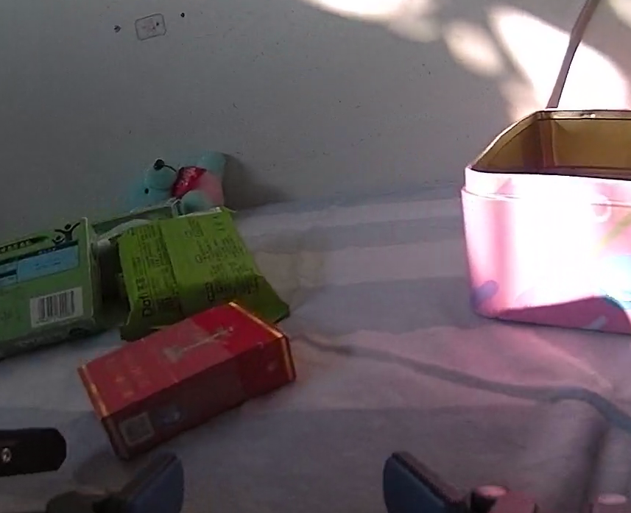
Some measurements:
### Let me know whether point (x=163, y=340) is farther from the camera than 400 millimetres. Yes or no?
No

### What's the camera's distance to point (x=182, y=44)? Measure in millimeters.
About 531 millimetres

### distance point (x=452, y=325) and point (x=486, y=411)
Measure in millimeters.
About 67 millimetres

